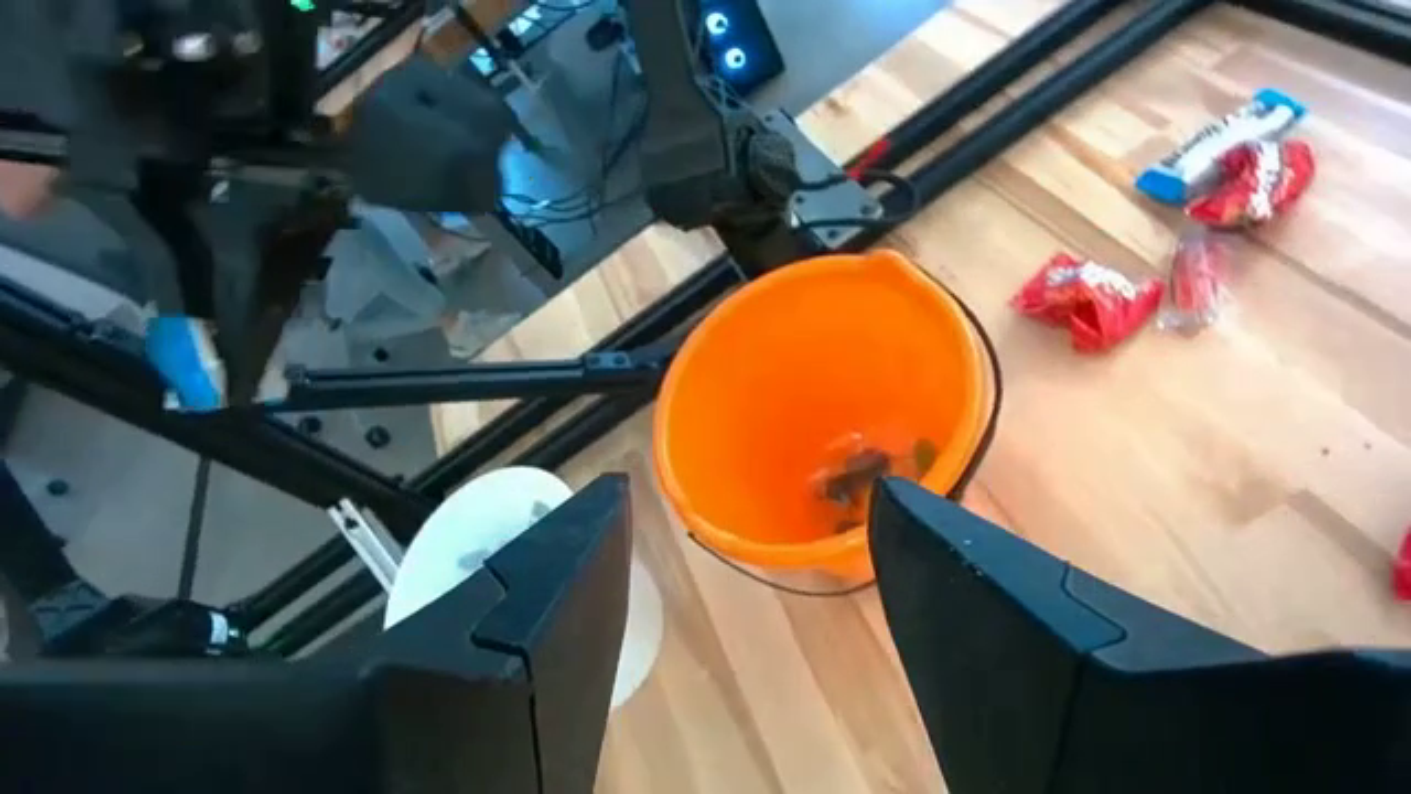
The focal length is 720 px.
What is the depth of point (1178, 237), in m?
0.438
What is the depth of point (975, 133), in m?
0.535
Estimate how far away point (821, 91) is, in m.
2.028
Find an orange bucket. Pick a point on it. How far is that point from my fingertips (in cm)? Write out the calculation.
Where the fingertips would meet: pixel (770, 514), depth ~ 10.9 cm
Orange bucket: pixel (827, 420), depth ~ 44.7 cm
Ahead = object depth - fingertip depth = 44.7 - 10.9 = 33.8 cm
Right of the fingertips ~ 6.8 cm
Down from the fingertips ~ -0.1 cm
Distance = sqrt(ahead**2 + right**2 + down**2) = sqrt(33.8**2 + 6.8**2 + (-0.1)**2) = 34.5 cm
